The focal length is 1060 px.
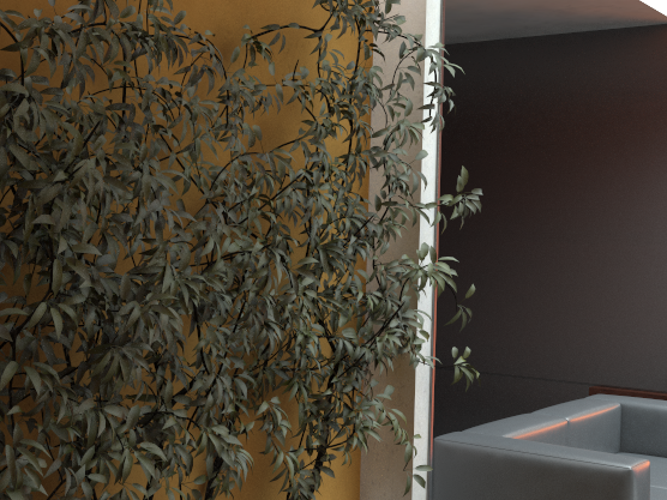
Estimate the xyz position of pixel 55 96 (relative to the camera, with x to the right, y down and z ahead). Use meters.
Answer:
(-0.73, -0.40, 2.78)

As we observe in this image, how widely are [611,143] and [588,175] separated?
26 cm

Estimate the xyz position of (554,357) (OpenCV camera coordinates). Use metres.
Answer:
(1.52, 0.74, 7.34)

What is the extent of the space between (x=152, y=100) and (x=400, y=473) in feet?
6.65

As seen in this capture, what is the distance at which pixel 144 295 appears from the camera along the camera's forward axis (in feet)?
10.3

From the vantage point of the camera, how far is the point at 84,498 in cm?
307

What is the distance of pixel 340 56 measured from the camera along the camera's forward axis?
4.22m

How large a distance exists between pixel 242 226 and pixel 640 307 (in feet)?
14.6

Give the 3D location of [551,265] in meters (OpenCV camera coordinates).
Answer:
(1.50, 0.11, 7.36)

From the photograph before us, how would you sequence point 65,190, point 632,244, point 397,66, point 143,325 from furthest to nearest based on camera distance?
point 632,244
point 397,66
point 143,325
point 65,190

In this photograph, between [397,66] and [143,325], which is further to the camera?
[397,66]

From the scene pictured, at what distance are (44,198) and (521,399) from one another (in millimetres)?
5593

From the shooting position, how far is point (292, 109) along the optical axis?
13.0 ft

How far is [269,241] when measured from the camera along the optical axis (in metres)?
3.89

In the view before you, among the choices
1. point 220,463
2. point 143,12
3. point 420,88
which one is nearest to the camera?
point 143,12

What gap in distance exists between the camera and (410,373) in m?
4.29

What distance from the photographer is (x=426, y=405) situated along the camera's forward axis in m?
4.35

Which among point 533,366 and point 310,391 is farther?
point 533,366

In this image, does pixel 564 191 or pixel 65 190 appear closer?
pixel 65 190

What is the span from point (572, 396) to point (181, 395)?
4.69m

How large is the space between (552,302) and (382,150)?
12.5 feet

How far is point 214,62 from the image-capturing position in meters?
3.07

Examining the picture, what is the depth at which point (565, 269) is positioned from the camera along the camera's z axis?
7.30m
